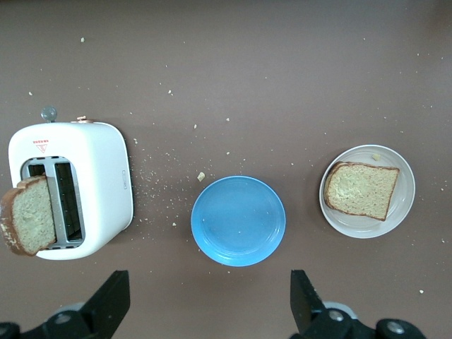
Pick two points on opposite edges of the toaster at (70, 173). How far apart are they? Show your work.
Physical size ≈ 21.5 cm
Edge pixels: (63, 122), (82, 257)
Apparent size = sqrt((82 - 63)^2 + (257 - 122)^2) = 136 px
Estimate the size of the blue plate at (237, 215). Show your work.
Physical size ≈ 19.7 cm
Edge pixels: (191, 221), (285, 221)
Apparent size = 285 - 191 = 94 px
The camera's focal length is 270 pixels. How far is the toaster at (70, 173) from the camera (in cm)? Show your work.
Distance = focal length * physical size / apparent size = 270 * 21.5 / 136 = 42.7 cm
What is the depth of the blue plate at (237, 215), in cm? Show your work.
Distance = focal length * physical size / apparent size = 270 * 19.7 / 94 = 56.6 cm
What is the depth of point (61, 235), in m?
0.43
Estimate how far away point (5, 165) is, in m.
0.58
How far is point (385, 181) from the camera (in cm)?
55.7
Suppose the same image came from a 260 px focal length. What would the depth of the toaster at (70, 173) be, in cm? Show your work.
Distance = focal length * physical size / apparent size = 260 * 21.5 / 136 = 41.1 cm
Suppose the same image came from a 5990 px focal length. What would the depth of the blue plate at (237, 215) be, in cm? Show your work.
Distance = focal length * physical size / apparent size = 5990 * 19.7 / 94 = 1255.4 cm
